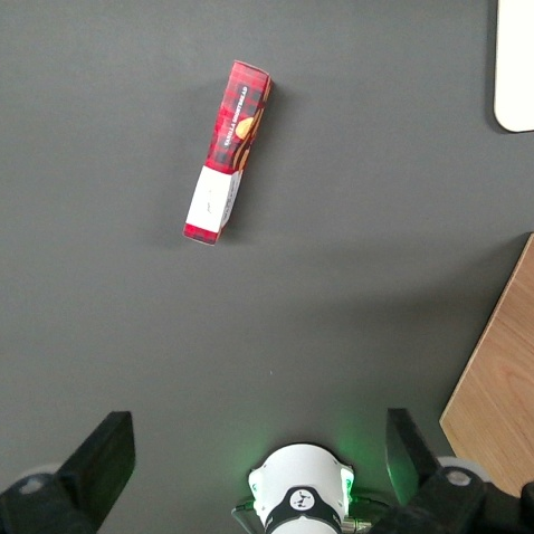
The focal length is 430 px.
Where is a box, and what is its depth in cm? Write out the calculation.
Location: (227, 150)
Endpoints: (200, 242), (254, 67)
Size in the image = √((254 - 200)² + (242 - 67)²) = 183 px
Physical size ≈ 21.5 cm
Depth = focal length · physical size / size in the image = 430 · 21.5 / 183 = 50.5 cm
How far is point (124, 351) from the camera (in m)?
0.70
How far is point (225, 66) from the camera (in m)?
0.56
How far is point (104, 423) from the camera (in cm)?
13.7
